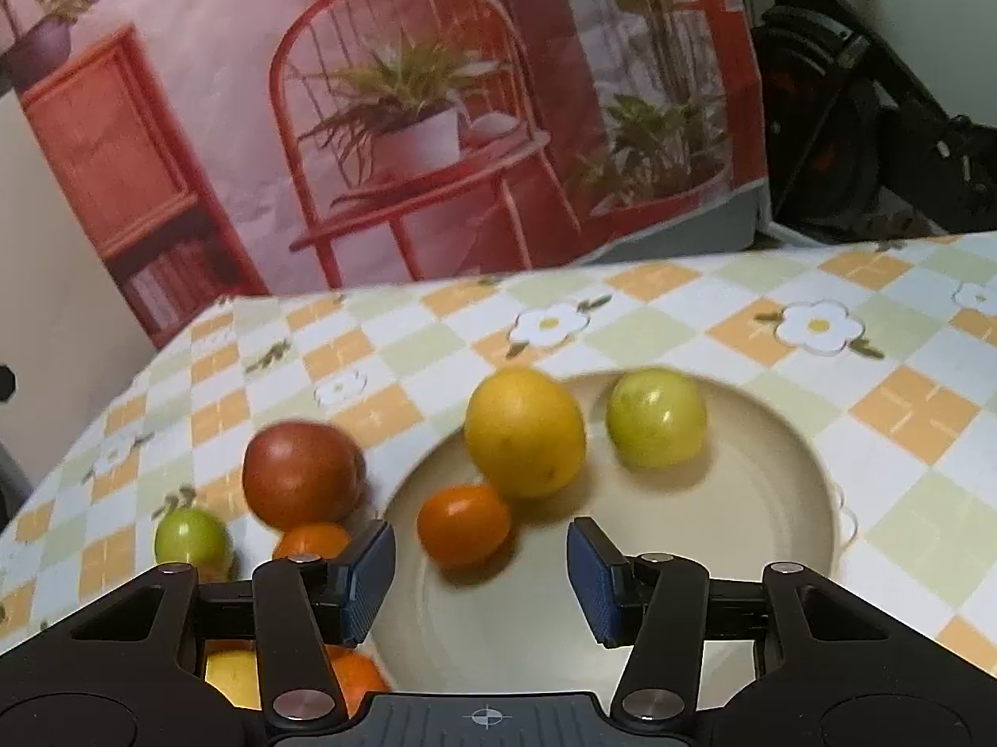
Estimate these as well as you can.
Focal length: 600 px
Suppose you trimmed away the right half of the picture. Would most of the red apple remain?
Yes.
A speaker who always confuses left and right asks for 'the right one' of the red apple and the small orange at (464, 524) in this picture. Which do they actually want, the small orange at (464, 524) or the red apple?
The red apple.
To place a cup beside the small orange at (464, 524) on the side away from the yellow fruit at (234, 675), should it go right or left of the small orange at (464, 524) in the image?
Right.
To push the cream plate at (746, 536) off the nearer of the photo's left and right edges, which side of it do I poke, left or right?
Left.
